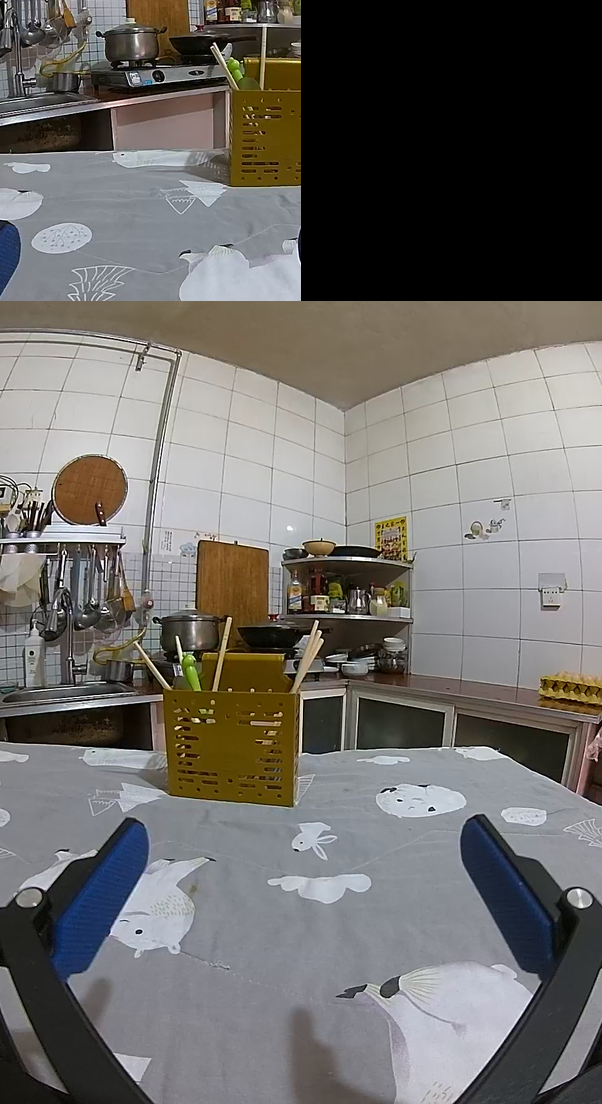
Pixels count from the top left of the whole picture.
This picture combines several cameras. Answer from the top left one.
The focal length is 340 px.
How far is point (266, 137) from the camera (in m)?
0.417
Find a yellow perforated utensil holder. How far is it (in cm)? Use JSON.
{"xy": [286, 137], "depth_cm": 41.3}
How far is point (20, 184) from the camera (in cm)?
45.2
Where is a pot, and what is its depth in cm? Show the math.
Location: (133, 43)
Edges: (104, 44), (158, 37)
Span in pixels = √((158 - 104)² + (44 - 37)²) = 54 px
True span ≈ 24.0 cm
Distance from the camera = focal length · true span / span in pixels = 340 · 24.0 / 54 = 151.1 cm
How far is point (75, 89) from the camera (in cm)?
154.0
